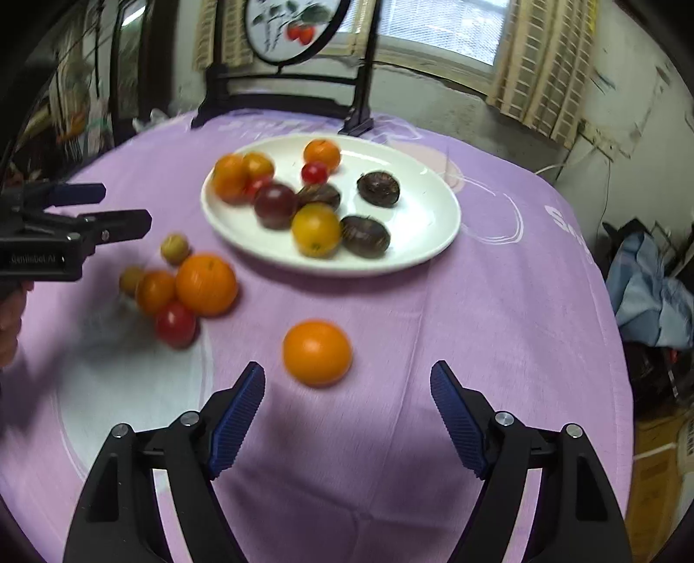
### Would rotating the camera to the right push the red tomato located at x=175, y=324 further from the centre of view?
Yes.

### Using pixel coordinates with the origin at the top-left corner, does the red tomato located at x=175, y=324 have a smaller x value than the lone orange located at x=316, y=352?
Yes.

